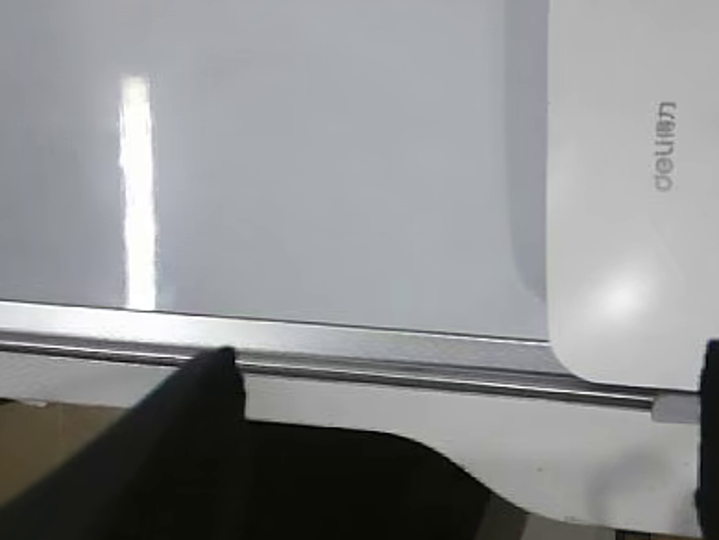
Laterally, the eraser @ [671, 121] lies away from the gripper tips by 5.5 cm right.
From the viewpoint of this photo, the eraser @ [671, 121] is 23.4 cm away.
